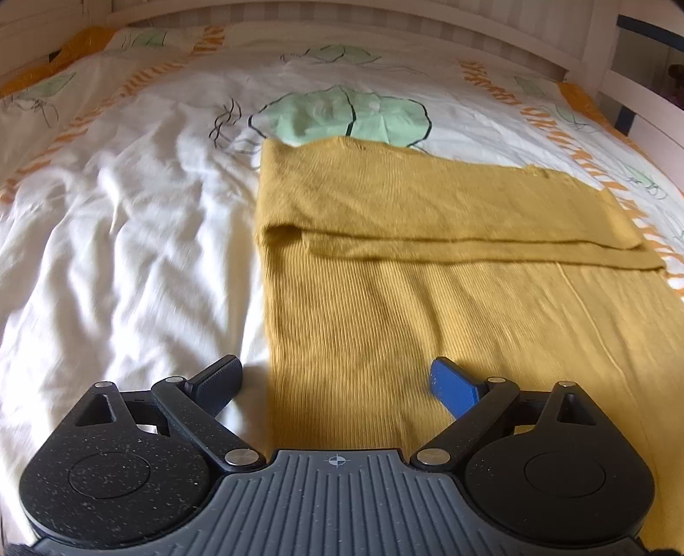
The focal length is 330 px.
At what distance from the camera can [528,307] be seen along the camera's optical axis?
169mm

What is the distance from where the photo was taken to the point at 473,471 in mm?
53

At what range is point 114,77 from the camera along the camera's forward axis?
46.4 centimetres

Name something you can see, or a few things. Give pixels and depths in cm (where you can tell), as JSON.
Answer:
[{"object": "white duvet", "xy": [123, 258], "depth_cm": 16.8}, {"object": "band", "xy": [428, 214]}, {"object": "mustard-yellow knitted sweater", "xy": [428, 300], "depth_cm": 17.0}]

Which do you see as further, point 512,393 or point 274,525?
point 512,393

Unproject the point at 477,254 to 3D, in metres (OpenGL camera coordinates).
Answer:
(0.087, 0.016, -0.196)

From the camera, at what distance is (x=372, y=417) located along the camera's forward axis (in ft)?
0.39

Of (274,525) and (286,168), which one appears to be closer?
(274,525)

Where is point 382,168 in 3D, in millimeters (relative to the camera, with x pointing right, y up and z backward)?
(35, 94, -265)

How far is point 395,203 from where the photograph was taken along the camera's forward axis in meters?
0.22

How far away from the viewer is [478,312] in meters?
0.17

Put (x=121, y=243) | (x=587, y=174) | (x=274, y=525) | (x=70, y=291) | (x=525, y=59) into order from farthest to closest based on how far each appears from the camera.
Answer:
(x=525, y=59) > (x=587, y=174) > (x=121, y=243) > (x=70, y=291) > (x=274, y=525)

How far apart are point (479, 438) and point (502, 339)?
0.10 meters

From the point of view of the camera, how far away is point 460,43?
88.6 cm

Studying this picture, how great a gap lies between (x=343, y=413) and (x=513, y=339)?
9.8 centimetres

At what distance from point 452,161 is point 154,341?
285 millimetres

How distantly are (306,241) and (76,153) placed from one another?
1.098ft

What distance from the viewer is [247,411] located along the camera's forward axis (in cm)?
11.8
